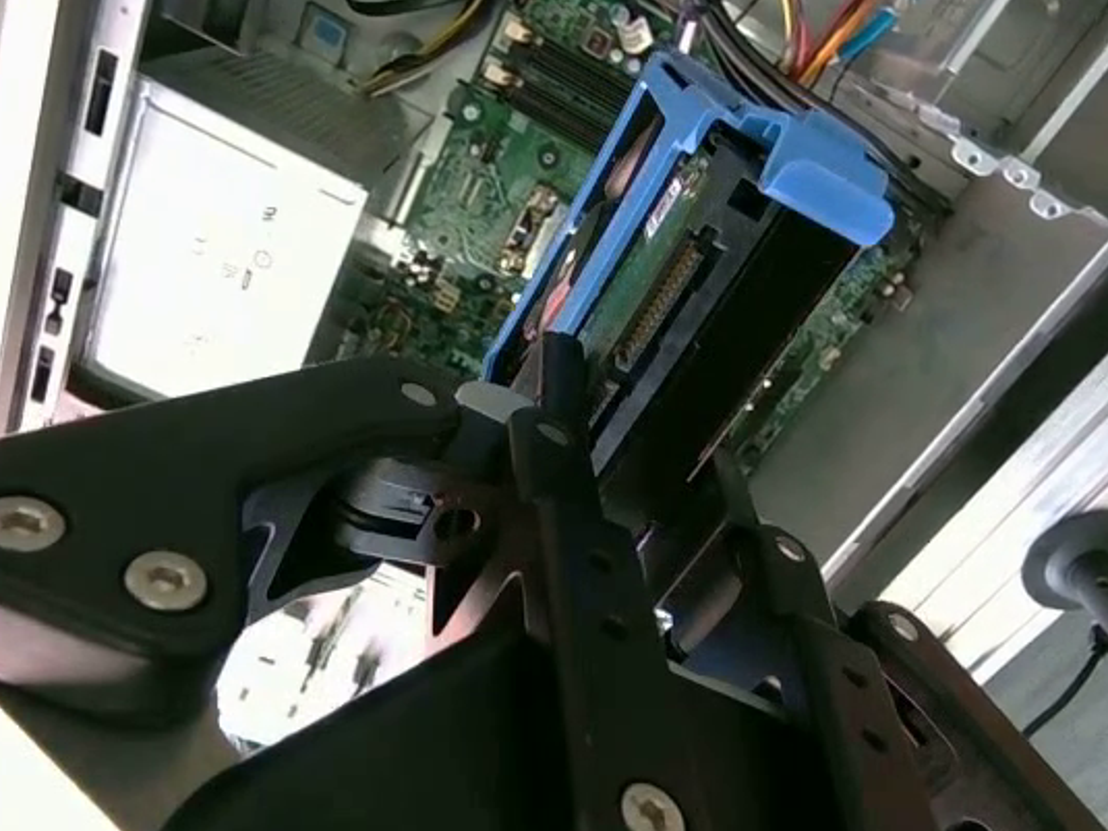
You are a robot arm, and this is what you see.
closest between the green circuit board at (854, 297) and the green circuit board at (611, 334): green circuit board at (611, 334)
